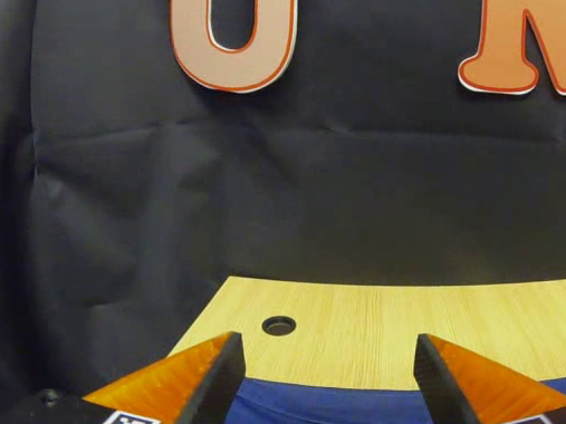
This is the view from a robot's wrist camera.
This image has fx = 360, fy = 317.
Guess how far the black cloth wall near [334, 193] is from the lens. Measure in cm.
61.3
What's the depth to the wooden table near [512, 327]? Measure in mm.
525
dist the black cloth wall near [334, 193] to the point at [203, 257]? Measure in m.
0.350
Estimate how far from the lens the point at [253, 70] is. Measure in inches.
20.8
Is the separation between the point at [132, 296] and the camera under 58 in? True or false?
true
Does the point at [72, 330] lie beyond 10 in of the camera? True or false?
true
